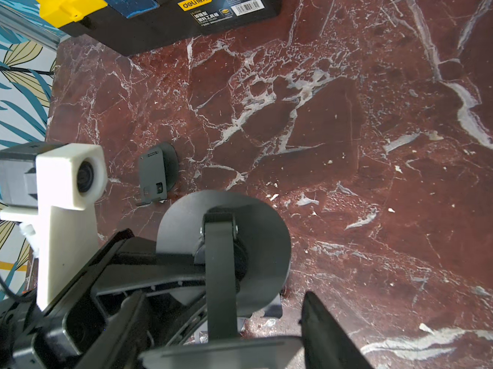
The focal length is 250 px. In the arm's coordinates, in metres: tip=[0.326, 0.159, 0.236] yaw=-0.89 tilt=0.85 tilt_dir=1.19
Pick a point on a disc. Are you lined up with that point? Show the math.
Disc: pixel (261, 236)
Where the gripper would land if lowered vertically: (276, 278)
Gap right in the picture ≈ -0.004 m
Gap up in the picture ≈ 0.022 m
Picture right, in the arm's axes = (cos(yaw), sin(yaw)) = (cos(-0.89), sin(-0.89)) = (0.629, -0.777)
Picture up, in the arm's axes = (-sin(yaw), cos(yaw)) = (0.777, 0.629)
Move = gap right · picture right + gap up · picture up = -0.004 · (0.629, -0.777) + 0.022 · (0.777, 0.629) = (0.015, 0.017) m
New position = tip + move = (0.326, 0.159) + (0.015, 0.017) = (0.341, 0.176) m
Length of the move = √(0.015² + 0.017²) = 0.023 m
Lined up (within 0.02 m)? 0.023 ≥ 0.02, so no
